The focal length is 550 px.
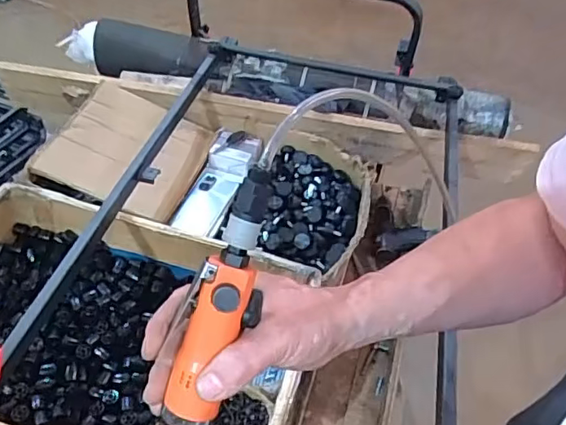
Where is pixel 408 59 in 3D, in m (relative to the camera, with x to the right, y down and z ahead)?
(0.254, -0.312, 1.135)

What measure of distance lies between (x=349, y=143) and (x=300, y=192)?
172mm

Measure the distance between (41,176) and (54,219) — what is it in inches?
4.11

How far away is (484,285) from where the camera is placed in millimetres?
474

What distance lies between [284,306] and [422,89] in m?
0.787

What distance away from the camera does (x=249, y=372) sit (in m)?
0.383

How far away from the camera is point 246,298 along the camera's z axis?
1.291 ft

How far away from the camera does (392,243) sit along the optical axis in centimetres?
109.1

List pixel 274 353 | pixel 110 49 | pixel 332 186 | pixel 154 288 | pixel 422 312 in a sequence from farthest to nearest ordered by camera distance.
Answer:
pixel 110 49 > pixel 332 186 > pixel 154 288 > pixel 422 312 > pixel 274 353

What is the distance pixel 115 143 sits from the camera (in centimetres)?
103.1

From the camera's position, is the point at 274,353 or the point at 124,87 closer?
the point at 274,353

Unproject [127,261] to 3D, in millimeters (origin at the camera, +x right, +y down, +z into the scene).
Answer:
(-251, 78, 880)

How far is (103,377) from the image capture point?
784 millimetres

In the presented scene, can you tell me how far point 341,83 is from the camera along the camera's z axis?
1139 mm

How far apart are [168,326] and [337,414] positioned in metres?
0.544

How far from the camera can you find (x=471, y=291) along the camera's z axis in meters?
0.472

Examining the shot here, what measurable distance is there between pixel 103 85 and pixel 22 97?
0.230 m

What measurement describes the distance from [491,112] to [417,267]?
2.424 feet

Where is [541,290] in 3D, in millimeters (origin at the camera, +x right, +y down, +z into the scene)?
(221, 66, 492)

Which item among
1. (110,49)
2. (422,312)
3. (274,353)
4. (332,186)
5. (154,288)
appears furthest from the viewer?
(110,49)

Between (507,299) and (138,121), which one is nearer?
(507,299)

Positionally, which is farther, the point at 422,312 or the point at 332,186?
the point at 332,186

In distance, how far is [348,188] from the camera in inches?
41.26
